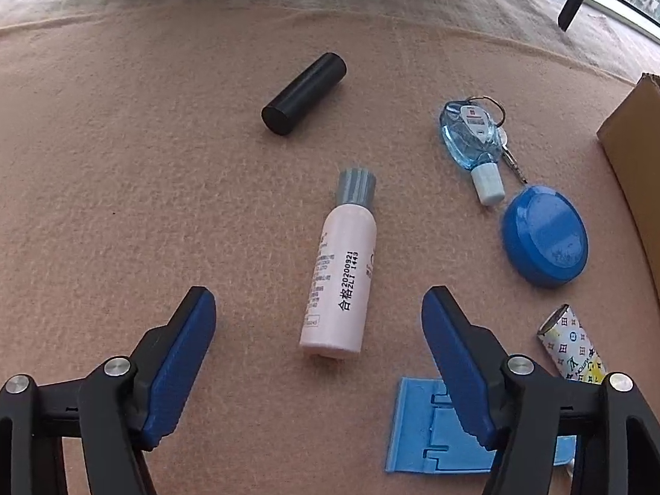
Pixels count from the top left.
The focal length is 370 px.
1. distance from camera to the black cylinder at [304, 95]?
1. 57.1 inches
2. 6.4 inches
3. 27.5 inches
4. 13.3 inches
2
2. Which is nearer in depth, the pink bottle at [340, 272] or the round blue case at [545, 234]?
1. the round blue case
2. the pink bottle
2
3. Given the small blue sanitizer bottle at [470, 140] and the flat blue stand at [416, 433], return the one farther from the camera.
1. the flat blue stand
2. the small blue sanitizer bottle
2
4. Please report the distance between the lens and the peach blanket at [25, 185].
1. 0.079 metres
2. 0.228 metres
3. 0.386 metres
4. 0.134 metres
4
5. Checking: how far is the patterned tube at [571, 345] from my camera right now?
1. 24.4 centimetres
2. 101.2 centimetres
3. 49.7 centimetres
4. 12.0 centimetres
4
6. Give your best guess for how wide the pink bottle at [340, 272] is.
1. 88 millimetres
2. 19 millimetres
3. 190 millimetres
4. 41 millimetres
2
